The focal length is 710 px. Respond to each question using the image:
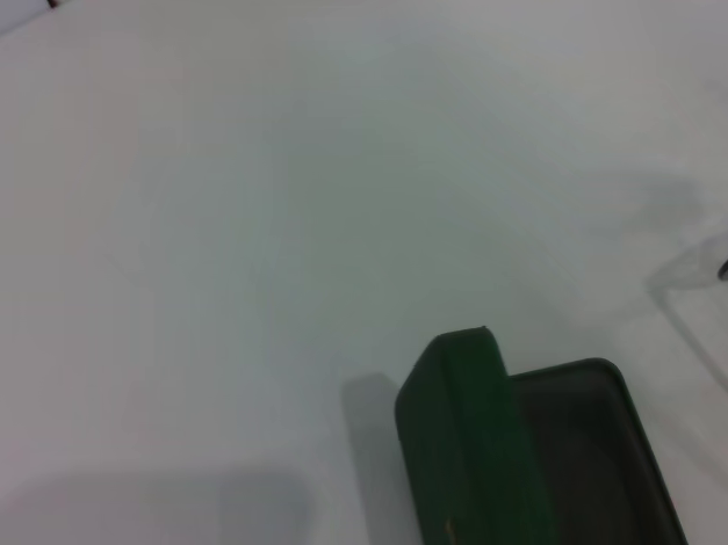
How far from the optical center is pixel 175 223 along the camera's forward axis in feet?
1.506

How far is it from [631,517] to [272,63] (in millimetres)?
381

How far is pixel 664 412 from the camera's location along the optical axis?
40.7cm

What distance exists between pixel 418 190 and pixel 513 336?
11.7 centimetres

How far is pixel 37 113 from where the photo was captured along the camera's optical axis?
501mm

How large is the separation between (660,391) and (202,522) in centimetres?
26.6

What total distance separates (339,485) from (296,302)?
0.112 m

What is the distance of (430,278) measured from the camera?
17.38 inches

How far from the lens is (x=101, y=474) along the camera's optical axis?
38.6cm

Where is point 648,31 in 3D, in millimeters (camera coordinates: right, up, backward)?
(213, 181, -540)

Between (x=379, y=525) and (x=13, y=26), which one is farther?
(x=13, y=26)

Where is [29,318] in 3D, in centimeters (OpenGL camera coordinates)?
(-20.1, -2.8, -42.8)

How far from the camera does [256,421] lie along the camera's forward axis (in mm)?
399

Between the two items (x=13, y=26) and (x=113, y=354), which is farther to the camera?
(x=13, y=26)

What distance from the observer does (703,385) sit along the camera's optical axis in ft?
1.360

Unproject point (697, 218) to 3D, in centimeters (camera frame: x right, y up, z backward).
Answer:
(21.5, 3.5, -46.5)

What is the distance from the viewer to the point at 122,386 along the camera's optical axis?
1.340ft

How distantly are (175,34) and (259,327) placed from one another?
25.4cm

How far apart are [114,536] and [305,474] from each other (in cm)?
10.4

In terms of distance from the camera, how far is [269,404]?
0.404 m

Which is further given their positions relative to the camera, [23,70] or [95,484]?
[23,70]
